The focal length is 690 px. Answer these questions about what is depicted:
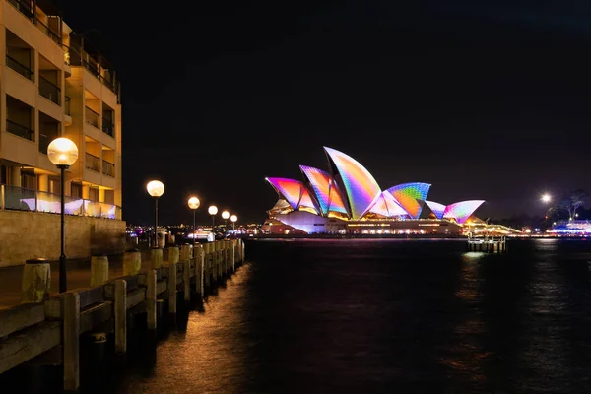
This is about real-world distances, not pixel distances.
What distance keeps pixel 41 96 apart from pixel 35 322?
20508 millimetres

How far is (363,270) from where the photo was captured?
150 ft

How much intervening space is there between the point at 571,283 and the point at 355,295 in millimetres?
14982

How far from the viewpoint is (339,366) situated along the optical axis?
46.4 ft

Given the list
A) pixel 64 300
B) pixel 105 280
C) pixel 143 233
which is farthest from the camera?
pixel 143 233

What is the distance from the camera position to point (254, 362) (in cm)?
1446

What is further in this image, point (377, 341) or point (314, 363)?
point (377, 341)

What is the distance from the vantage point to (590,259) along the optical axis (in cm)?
6381

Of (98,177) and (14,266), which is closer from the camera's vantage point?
(14,266)

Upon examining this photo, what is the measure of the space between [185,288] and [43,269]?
12714mm

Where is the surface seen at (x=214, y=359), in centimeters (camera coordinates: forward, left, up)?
(1461, 173, -345)

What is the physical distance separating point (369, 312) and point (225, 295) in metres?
6.85

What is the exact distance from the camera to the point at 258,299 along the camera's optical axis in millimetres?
26688

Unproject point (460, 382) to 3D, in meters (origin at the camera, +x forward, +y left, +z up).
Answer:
(12.88, -3.10, -3.49)

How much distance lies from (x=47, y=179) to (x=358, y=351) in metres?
20.8

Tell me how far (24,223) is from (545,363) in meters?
16.9

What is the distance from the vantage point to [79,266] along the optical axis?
22.8m

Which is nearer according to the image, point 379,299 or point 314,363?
point 314,363

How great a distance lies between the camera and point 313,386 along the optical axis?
12508mm

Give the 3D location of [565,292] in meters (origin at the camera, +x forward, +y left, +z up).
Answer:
(32.19, -12.69, -4.46)

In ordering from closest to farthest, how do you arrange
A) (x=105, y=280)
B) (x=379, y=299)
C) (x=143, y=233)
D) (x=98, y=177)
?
1. (x=105, y=280)
2. (x=379, y=299)
3. (x=98, y=177)
4. (x=143, y=233)

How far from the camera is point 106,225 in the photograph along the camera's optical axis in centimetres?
3384

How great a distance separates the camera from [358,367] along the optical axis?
14.2m
